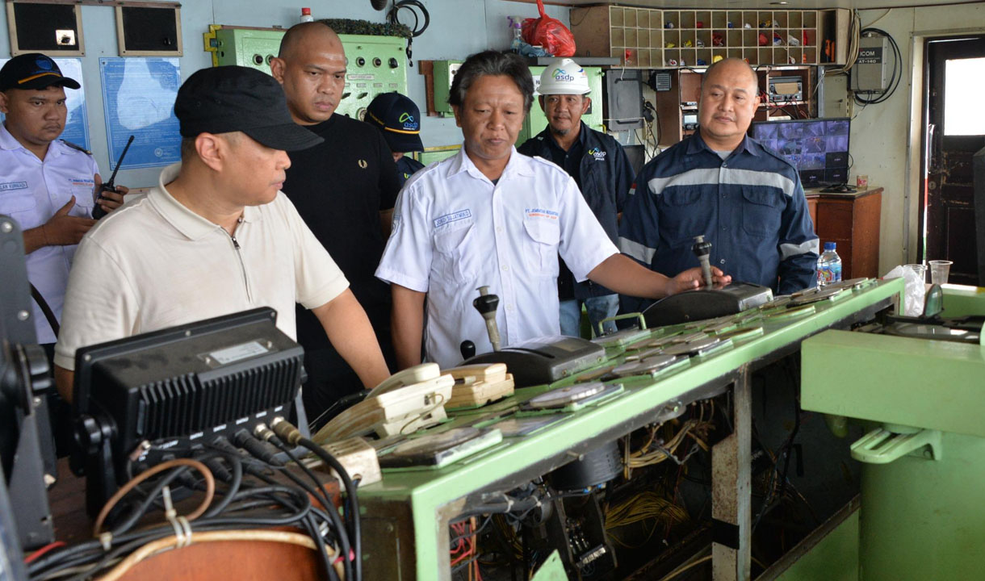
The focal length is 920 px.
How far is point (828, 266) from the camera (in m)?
4.184
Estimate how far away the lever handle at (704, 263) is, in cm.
223.0
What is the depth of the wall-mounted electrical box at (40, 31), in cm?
436.3
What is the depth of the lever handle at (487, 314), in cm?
185.8
